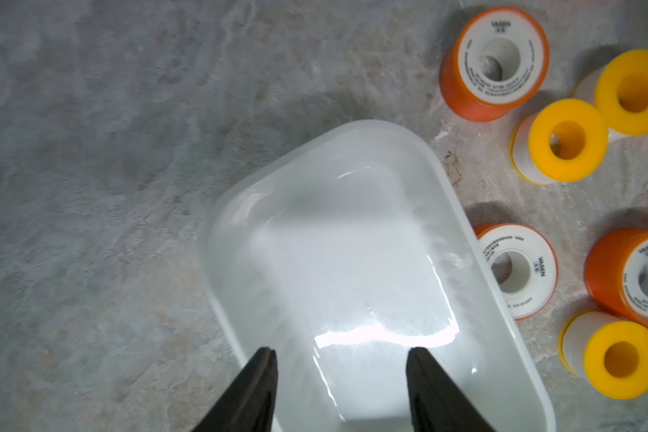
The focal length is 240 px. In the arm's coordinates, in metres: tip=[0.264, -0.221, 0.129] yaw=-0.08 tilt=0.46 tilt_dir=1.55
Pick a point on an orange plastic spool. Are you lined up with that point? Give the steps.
Orange plastic spool: at (626, 265)
Where the gripper would land: (346, 278)
Offset right in the image ≈ 0.214 m
Offset up in the image ≈ 0.015 m
Image right, in the arm's axes = (cos(yaw), sin(yaw)) = (cos(-0.08), sin(-0.08)) = (0.997, -0.080)
Image up, in the arm's axes = (-sin(yaw), cos(yaw)) = (0.080, 0.997)
Move = offset right · image right + offset up · image up = 0.214 · (0.997, -0.080) + 0.015 · (0.080, 0.997) = (0.215, -0.002) m
Goal = tip + move = (0.264, -0.221) + (0.215, -0.002) = (0.479, -0.223) m
Distance to move = √(0.215² + (-0.002)²) = 0.215 m
Lined up (within 0.02 m)? 0.215 ≥ 0.02, so no
